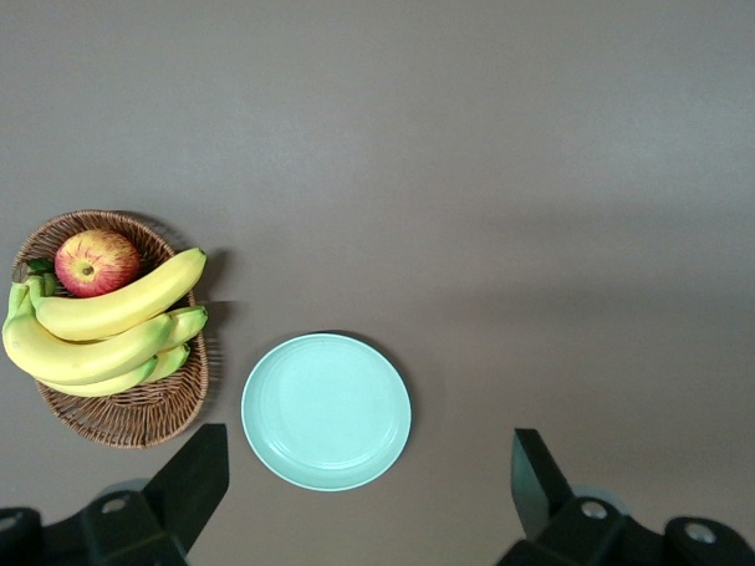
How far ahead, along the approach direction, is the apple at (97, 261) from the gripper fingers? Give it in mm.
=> Approx. 324mm.
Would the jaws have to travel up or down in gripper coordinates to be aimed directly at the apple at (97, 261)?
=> It's up.
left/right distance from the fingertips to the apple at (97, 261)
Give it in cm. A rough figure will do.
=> That's 30cm left.
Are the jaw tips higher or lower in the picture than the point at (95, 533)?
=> In the picture, the jaw tips appear higher than the point at (95, 533).
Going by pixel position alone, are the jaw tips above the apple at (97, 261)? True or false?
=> False.
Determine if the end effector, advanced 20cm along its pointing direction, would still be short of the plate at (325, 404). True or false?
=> true
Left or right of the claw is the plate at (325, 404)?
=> Should be left.
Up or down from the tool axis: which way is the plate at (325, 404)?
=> It's down in the gripper's frame.
